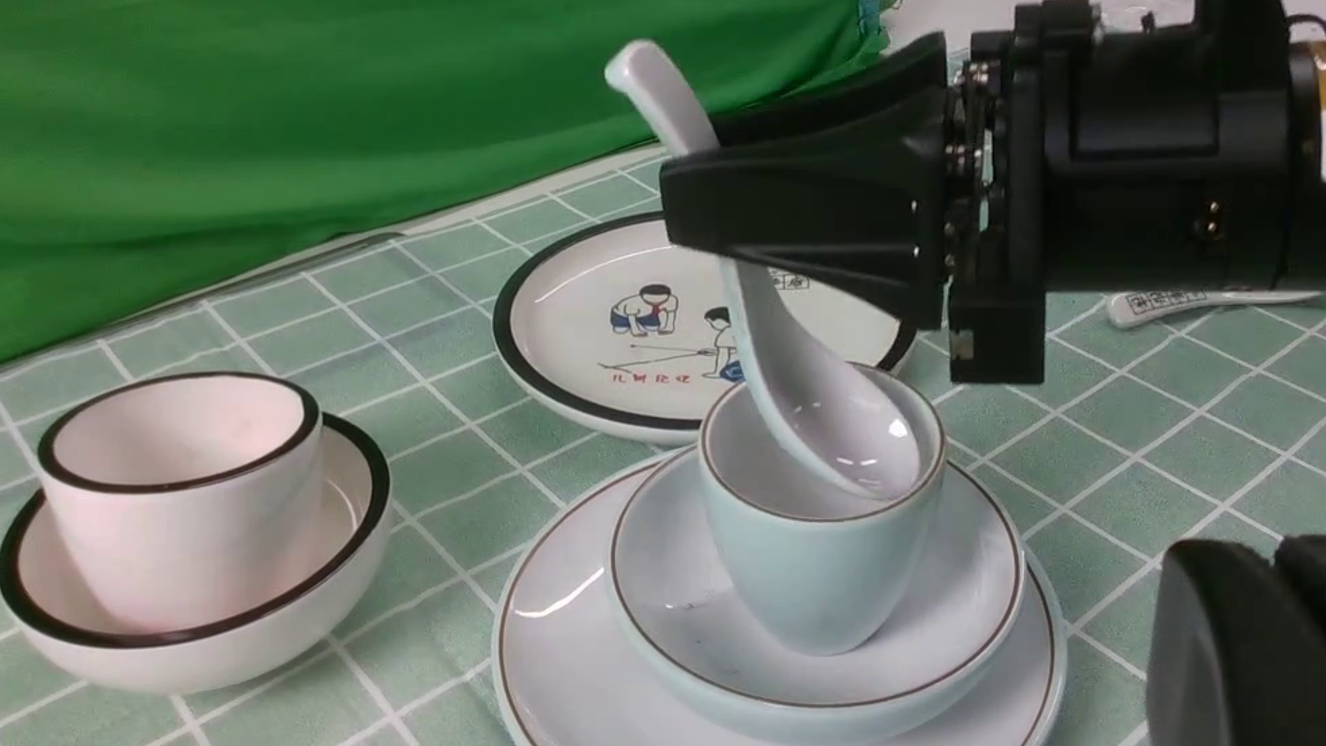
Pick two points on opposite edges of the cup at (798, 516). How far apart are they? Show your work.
Actual size ≈ 6.7 cm
Edge pixels: (711, 530), (938, 496)
Size in pixels = sqrt((938 - 711)^2 + (530 - 496)^2) = 230 px
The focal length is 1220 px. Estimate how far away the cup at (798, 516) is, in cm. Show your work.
Distance from the camera = focal length * actual size / size in pixels = 1220 * 6.7 / 230 = 35.5 cm
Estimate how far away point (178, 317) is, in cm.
57.4
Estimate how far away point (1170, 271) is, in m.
0.278
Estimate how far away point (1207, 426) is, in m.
0.520
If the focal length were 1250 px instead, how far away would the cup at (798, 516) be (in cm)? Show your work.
Distance from the camera = focal length * actual size / size in pixels = 1250 * 6.7 / 230 = 36.4 cm
